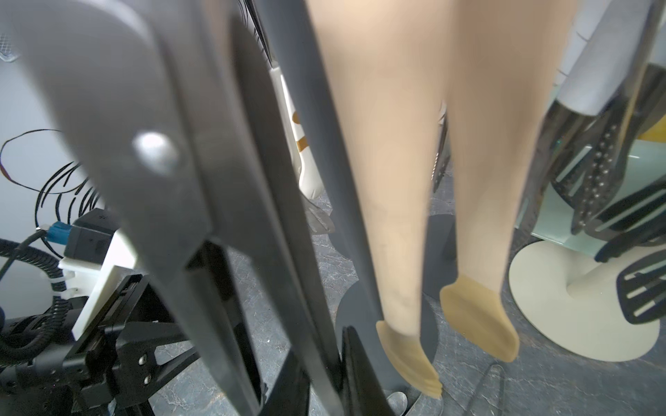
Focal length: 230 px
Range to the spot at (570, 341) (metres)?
approx. 0.274m

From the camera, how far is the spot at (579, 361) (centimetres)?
approx. 26.6cm

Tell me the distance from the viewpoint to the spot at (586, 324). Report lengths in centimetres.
approx. 27.9cm

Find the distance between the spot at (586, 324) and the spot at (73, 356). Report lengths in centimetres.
approx. 51.0cm

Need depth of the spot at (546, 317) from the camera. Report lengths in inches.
approx. 11.5in

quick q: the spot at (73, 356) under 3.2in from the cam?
no

